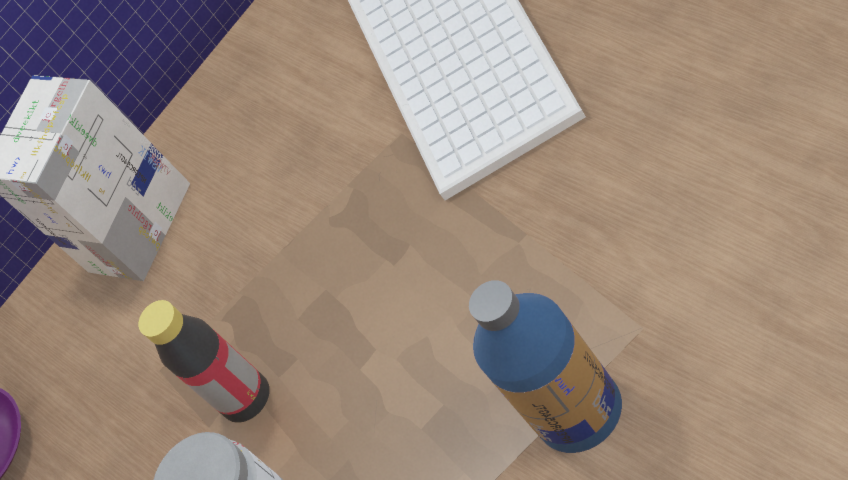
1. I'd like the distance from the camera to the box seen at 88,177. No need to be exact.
5 ft.
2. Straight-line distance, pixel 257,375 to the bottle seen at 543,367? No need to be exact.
1 ft.
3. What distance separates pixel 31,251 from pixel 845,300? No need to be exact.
3 ft.
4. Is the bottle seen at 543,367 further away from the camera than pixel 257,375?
No.
